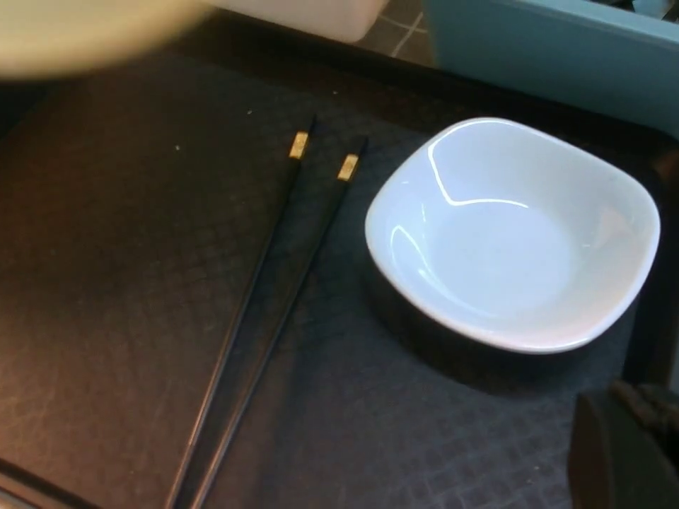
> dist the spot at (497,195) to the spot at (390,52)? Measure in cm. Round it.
About 15cm.
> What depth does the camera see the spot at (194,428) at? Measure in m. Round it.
0.29m or so.
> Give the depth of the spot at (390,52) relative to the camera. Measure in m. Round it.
Maybe 0.45m.
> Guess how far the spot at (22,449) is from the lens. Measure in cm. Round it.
29cm or so.
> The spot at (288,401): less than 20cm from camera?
No
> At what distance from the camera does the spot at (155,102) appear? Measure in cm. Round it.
About 42cm from the camera.
